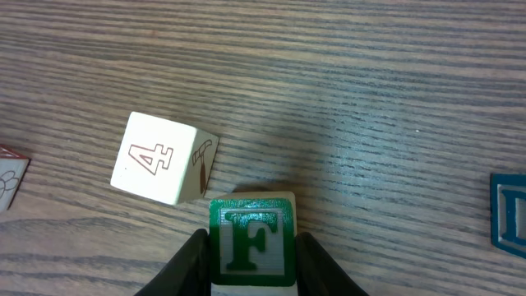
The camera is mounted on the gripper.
Q1. the cream cube at (167, 152), width
Measure in m. Digits only.
A1. 0.038

